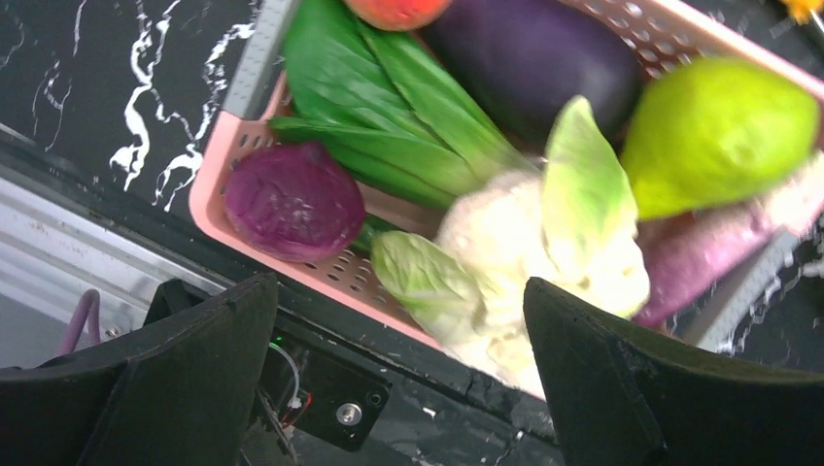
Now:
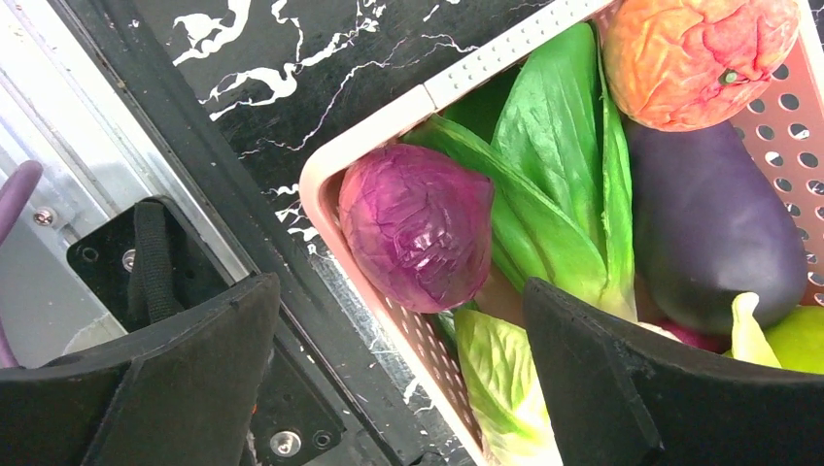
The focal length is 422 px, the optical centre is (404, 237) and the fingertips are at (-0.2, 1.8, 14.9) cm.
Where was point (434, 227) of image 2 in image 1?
[277, 197]
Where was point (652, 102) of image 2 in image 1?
[384, 13]
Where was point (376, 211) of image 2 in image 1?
[234, 209]
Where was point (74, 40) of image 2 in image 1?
[73, 214]
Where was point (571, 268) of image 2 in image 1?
[426, 165]
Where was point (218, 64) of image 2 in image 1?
[149, 173]
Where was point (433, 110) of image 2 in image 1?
[242, 121]
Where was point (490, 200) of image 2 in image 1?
[322, 155]
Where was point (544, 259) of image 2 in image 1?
[405, 171]
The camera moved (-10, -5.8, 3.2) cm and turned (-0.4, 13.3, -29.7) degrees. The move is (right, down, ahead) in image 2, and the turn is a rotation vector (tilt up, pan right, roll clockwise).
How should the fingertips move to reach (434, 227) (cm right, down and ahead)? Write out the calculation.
In image 1: (277, 197)
Lens distortion: small
Corrected for the turn = (277, 197) rotated by (0.4, -13.3, 29.7) degrees = (207, 100)
Disparity in x = 207 − 434 = -227 px
Pixels from centre = 207 − 404 = -197 px
Depth = (focal length × move right − pixels from centre × move ahead) / disparity = (422 × (-10) − (-197) × 3.2) / (-227) = (-4220 − (-630.4)) / (-227) = -3589.6 / (-227) = 15.8 cm
Right of the camera = (x − centre x) × depth / focal length = (434 − 404) × 15.8 / 422 = 1.1 cm
Down from the camera = (y − centre y) × depth / focal length = (227 − 237) × 15.8 / 422 = -0.4 cm
From the fingertips = (right, down, depth) − fingertips = (1.1, -0.4, 15.8) − (-0.2, 1.8, 14.9) = (1.3, -2.2, 0.9) cm
Between the fingers? no
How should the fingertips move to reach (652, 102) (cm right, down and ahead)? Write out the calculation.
In image 1: (384, 13)
Lens distortion: small
Corrected for the turn = (384, 13) rotated by (0.4, -13.3, 29.7) degrees = (405, 3)
Disparity in x = 405 − 652 = -247 px
Pixels from centre = 405 − 404 = 1 px
Depth = (focal length × move right − pixels from centre × move ahead) / disparity = (422 × (-10) − 1 × 3.2) / (-247) = (-4220 − 3.2) / (-247) = -4223.2 / (-247) = 17.1 cm
Right of the camera ≈ 10.2 cm
Down from the camera ≈ -5.5 cm
From the fingertips = (right, down, depth) − fingertips = (10.2, -5.5, 17.1) − (-0.2, 1.8, 14.9) = (10.4, -7.3, 2.2) cm
Between the fingers? no
